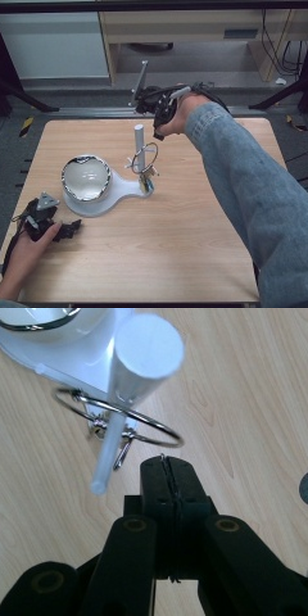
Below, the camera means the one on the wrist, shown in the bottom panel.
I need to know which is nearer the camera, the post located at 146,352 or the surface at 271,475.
post located at 146,352

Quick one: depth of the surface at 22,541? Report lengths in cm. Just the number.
32.4

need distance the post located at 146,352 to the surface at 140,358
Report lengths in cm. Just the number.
0.3

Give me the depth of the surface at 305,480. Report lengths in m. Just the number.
0.396

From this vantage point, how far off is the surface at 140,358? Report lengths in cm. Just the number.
8.0

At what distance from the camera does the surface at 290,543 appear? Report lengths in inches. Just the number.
15.5

